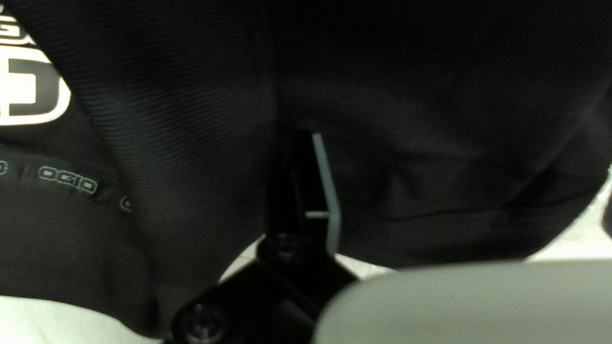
I'd like the distance from the camera to the surface at [185, 342].
A) 18.5 centimeters B) 4.2 centimeters C) 38.9 centimeters D) 8.8 centimeters

D)

How far would I have to move to get from the surface at [54, 297] to the surface at [255, 104] in a straight line?
A) 10.7 centimeters B) 21.3 centimeters

A)

What's the distance to the surface at [207, 302] from the camera position?
A) 9.5 centimeters B) 4.7 centimeters

A)

Distance of the surface at [255, 104] from the lens?
A) 13.5 centimeters B) 8.0 centimeters

A)

